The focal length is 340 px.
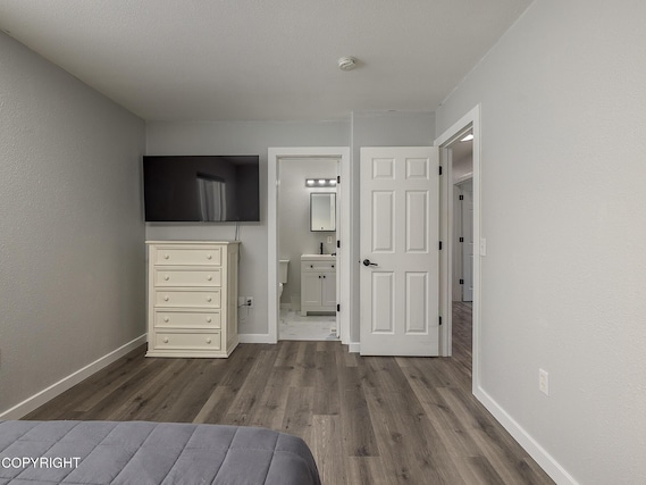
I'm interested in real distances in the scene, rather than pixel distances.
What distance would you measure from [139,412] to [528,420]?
232cm

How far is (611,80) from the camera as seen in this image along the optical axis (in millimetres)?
1296

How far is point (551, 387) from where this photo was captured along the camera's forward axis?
64.8 inches

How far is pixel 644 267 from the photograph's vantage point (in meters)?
1.16

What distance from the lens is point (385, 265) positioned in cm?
323

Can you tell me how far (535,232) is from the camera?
1778 mm

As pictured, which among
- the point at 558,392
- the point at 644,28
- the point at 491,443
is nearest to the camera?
the point at 644,28

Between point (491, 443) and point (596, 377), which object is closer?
point (596, 377)

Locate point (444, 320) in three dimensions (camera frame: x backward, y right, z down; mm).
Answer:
(-3271, 1164, 753)

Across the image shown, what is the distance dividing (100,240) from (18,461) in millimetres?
2481

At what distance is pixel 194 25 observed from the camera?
1.96 meters

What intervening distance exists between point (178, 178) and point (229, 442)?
3.13m

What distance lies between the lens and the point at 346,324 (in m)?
3.62

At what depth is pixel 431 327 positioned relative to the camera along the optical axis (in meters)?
3.24

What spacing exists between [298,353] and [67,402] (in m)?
1.84

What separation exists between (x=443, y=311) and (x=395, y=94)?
2.04 m

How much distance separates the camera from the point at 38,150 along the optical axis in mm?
2263

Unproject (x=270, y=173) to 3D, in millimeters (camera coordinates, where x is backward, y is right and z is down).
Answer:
(-3632, -564, -742)

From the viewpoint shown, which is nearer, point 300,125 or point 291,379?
point 291,379

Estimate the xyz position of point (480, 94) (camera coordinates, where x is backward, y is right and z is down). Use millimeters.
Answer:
(-2385, 1102, -1032)

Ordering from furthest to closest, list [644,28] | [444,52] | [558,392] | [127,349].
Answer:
[127,349], [444,52], [558,392], [644,28]

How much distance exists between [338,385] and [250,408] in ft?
2.33

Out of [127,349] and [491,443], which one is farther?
[127,349]
